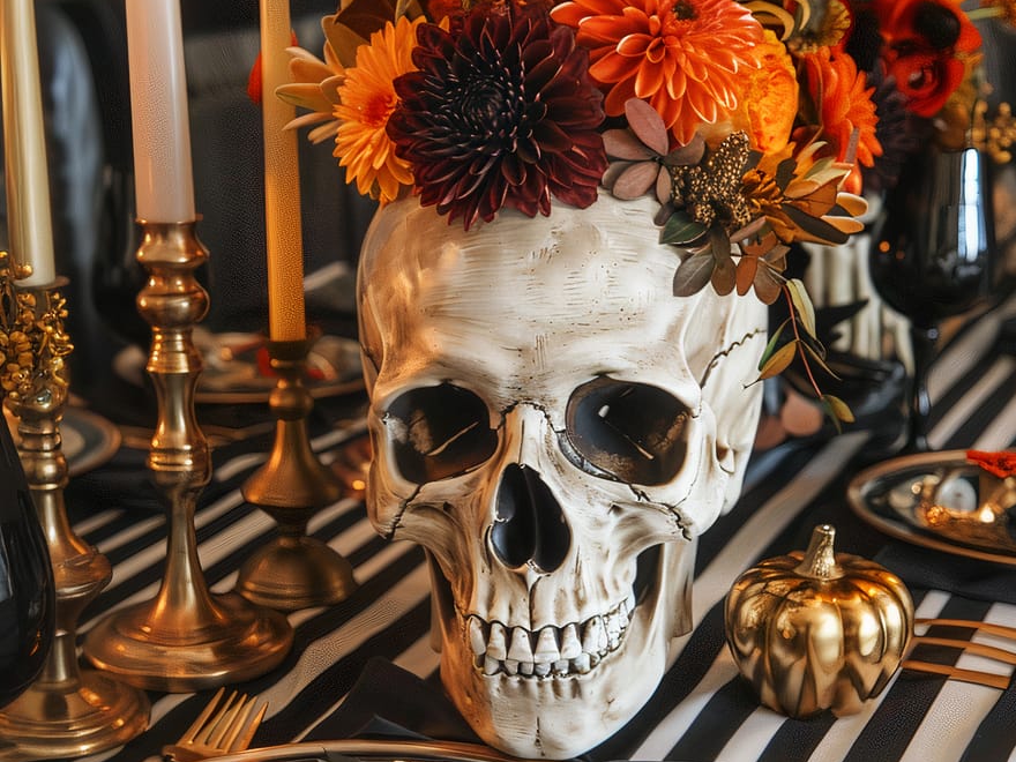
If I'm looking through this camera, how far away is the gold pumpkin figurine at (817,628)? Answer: That's 1154 millimeters.
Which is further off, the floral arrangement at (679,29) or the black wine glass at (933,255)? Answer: The black wine glass is deeper.
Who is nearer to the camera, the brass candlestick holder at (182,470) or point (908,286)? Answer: The brass candlestick holder at (182,470) is closest.
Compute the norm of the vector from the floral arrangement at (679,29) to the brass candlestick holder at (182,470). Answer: Approximately 321 millimeters.
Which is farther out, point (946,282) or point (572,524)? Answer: Probably point (946,282).
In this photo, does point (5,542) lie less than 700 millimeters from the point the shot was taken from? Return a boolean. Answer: False
